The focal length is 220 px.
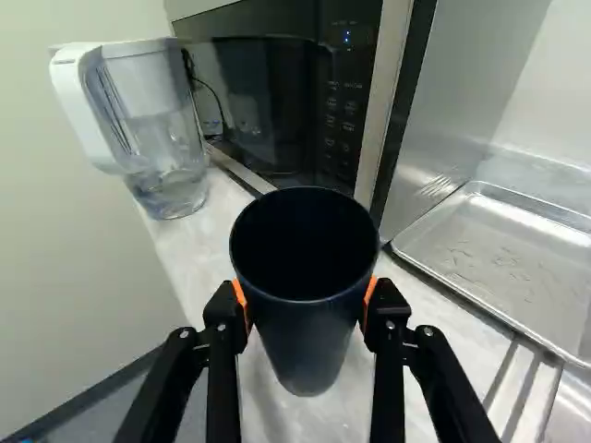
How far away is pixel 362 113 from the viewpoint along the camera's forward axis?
190mm

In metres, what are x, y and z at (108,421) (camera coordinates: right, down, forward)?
(-0.735, 0.719, 0.795)

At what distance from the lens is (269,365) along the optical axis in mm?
215

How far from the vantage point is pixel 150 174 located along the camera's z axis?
0.330 m

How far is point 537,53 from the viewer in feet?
1.138

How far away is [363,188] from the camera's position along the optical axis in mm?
217

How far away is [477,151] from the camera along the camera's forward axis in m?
0.381

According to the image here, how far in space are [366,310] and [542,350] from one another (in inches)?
9.53

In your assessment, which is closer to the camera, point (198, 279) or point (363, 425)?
point (363, 425)

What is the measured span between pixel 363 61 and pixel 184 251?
13.00 inches

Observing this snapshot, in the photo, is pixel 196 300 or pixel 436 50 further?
pixel 196 300

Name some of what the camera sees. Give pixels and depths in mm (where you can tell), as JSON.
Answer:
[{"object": "tray", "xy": [462, 245], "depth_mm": 332}, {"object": "clear pitcher", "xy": [171, 157]}]

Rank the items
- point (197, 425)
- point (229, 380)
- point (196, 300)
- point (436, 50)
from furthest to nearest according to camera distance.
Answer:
point (197, 425) → point (196, 300) → point (436, 50) → point (229, 380)

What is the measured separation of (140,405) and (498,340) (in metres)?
0.308

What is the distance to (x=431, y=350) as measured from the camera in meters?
0.108

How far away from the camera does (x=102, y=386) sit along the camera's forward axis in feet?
2.798

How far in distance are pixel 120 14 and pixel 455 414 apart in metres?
0.760

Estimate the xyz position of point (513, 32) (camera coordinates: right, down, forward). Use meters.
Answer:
(0.245, -0.231, 0.240)
